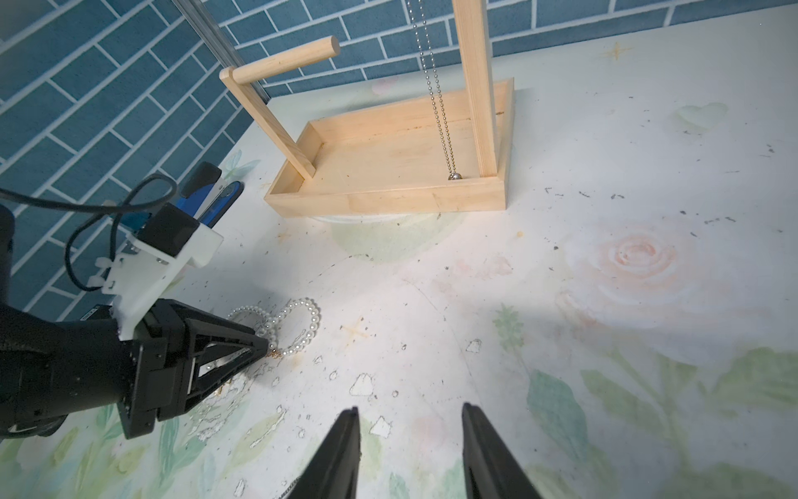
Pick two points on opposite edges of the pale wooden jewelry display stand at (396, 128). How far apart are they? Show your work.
True size ~ 30.9 cm
Edges: (285, 161), (514, 94)
Size in the image = sqrt((514 - 285)**2 + (161 - 94)**2) = 239 px
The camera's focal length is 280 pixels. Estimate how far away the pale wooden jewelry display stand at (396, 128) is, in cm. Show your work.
Depth = focal length * true size / size in the image = 280 * 30.9 / 239 = 36.2 cm
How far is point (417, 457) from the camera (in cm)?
20.2
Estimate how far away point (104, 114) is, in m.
0.478
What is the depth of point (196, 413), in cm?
28.6
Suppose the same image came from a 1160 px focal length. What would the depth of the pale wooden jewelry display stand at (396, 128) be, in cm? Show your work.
Depth = focal length * true size / size in the image = 1160 * 30.9 / 239 = 150.0 cm
